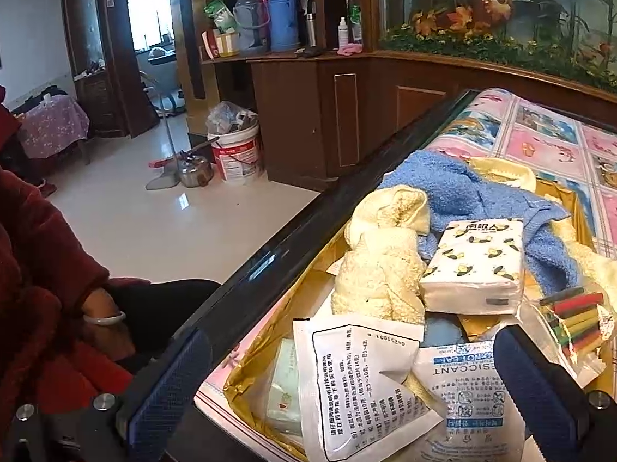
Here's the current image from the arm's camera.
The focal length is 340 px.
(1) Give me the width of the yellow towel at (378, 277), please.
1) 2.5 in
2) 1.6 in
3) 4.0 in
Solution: 2)
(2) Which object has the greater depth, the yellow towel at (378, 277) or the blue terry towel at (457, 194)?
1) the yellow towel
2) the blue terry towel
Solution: 2)
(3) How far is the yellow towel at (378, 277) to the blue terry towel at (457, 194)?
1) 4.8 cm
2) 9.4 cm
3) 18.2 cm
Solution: 2)
